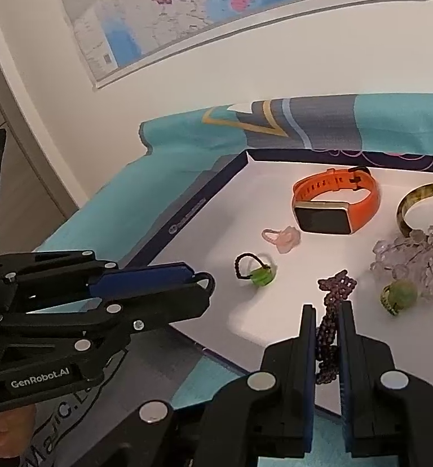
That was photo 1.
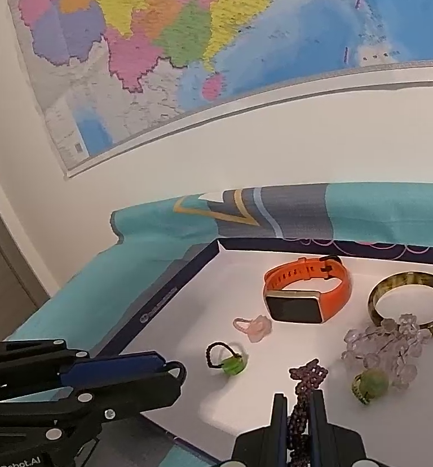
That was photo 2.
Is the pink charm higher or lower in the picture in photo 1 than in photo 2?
higher
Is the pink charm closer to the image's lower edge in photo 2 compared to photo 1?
yes
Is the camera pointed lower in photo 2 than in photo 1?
no
